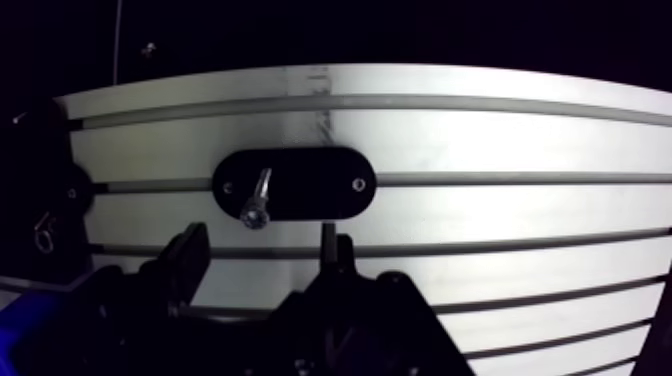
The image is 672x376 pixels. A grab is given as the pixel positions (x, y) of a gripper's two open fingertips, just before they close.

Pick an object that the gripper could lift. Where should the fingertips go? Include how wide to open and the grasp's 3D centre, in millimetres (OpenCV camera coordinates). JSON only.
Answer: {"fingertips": [[258, 141], [262, 246]], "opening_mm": 64, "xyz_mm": [-42, -1, 223]}

